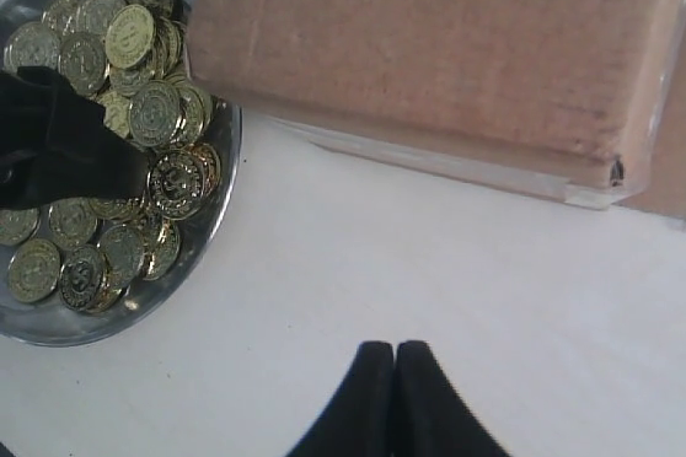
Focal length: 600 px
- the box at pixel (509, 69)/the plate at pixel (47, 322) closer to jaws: the box
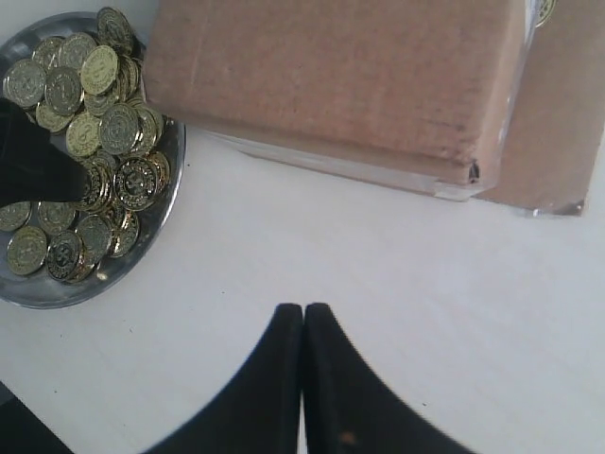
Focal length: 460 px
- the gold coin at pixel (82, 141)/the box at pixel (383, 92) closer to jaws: the box
